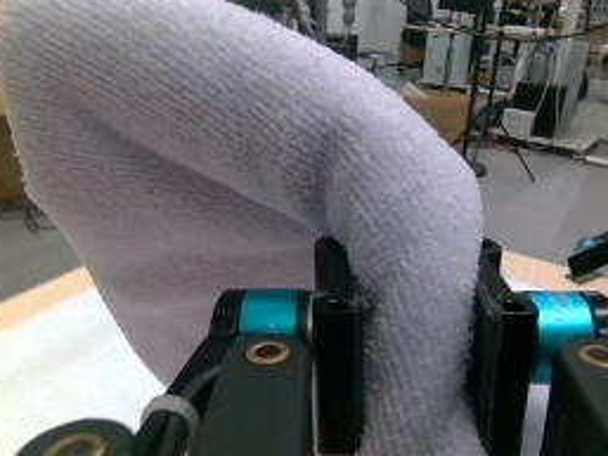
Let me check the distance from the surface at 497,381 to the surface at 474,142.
That's roughly 310.5 centimetres.
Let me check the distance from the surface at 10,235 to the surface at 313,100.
That's roughly 222.4 centimetres.
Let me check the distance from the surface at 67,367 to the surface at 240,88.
That's roughly 37.0 centimetres.
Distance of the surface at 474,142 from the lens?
Depth: 297.3 centimetres.
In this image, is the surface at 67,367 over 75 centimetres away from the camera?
no
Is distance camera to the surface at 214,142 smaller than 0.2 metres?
yes
